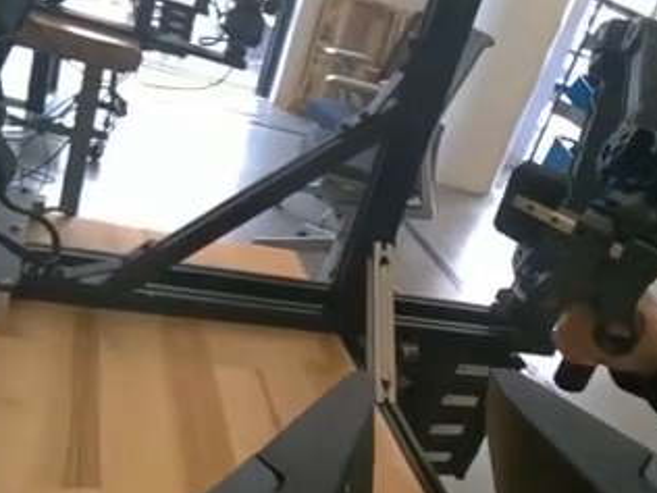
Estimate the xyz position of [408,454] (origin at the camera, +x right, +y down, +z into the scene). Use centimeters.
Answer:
(6.5, 16.8, 53.4)

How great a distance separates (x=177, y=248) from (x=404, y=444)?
0.856ft

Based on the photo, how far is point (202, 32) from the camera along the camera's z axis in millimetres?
2024

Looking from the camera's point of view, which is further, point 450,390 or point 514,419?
point 450,390

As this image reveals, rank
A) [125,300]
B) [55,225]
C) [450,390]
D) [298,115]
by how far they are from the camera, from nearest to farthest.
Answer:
[125,300], [55,225], [450,390], [298,115]

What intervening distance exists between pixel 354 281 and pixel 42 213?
12.11 inches

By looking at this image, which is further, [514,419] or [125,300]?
[125,300]

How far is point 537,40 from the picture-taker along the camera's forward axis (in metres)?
4.22

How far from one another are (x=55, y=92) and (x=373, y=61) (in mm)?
2193

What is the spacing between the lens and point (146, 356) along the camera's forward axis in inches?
21.84

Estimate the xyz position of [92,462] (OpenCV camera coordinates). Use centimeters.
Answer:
(-15.0, 13.8, 43.4)

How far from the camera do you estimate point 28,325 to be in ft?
1.80

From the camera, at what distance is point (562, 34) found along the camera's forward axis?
4222 mm

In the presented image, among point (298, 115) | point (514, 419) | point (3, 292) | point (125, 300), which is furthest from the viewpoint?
point (298, 115)

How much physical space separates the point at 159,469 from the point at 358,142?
0.32 meters

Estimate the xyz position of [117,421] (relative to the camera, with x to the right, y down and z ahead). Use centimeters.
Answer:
(-14.6, 12.2, 47.6)

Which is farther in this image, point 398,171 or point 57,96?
point 57,96

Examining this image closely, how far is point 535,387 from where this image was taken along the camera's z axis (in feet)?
0.31

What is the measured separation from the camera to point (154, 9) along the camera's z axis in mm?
1991

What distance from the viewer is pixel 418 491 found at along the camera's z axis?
0.49 metres

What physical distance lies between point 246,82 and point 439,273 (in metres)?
1.87

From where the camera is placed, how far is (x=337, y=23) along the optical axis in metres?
4.13
